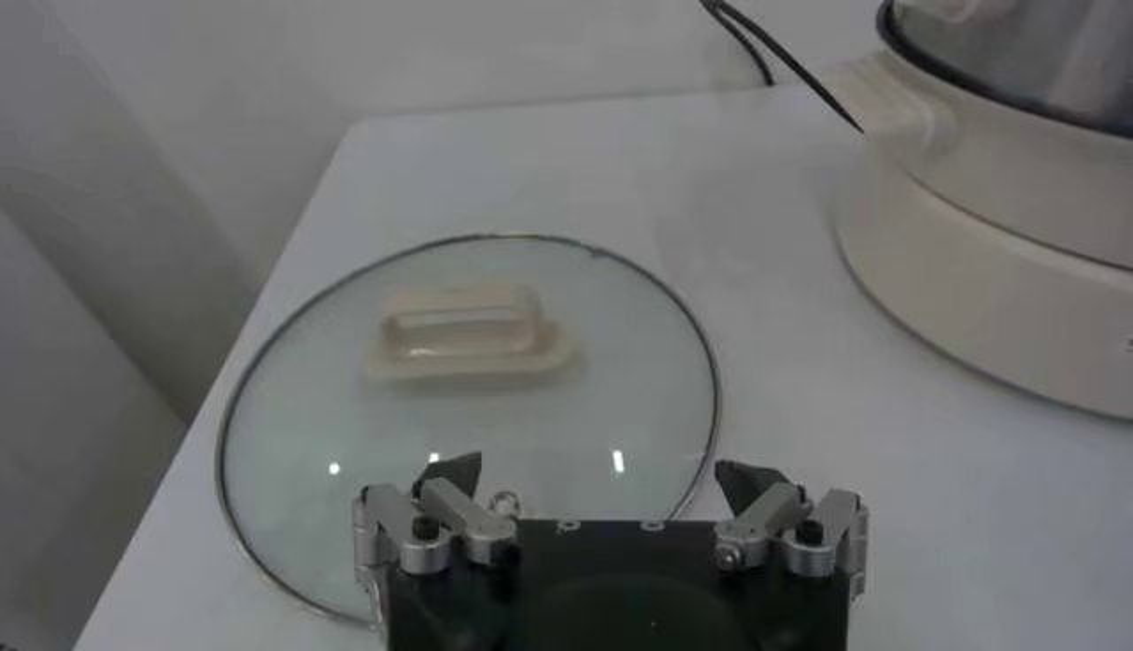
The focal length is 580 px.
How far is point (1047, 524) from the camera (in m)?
0.268
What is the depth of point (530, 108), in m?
0.614
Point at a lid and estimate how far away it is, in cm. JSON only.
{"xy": [508, 347], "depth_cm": 31.7}
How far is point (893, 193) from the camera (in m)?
0.334
